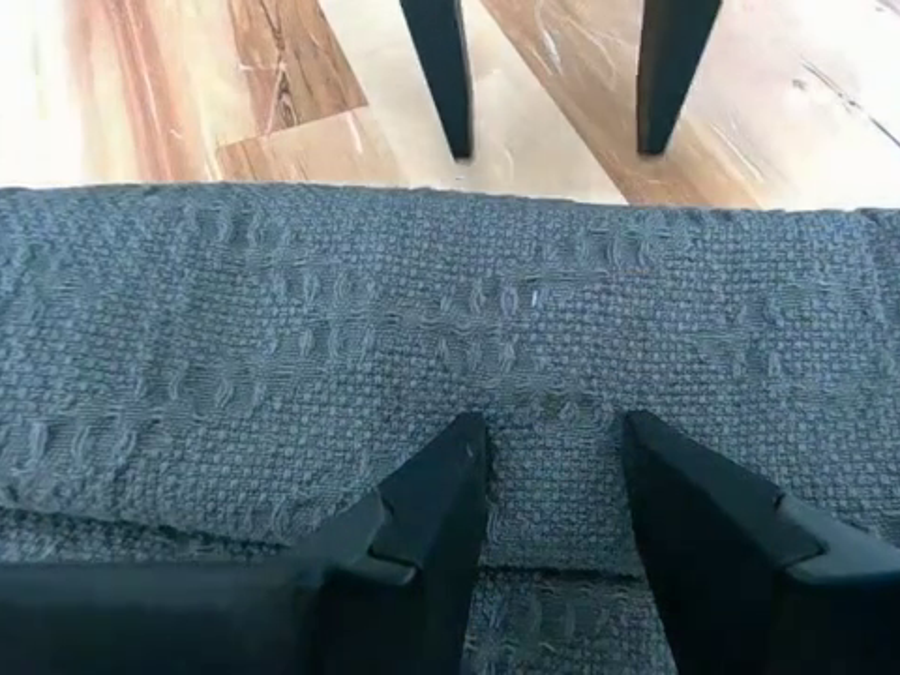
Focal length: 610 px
Query: how far is the cloth seen at (194, 349) off the gripper centerline, left or right?
Result: I'd say 7.0 cm to the left.
Query: How far must the jaws travel forward to reach the level of the cloth seen at (194, 349)?
Result: Looks like 1.1 cm.
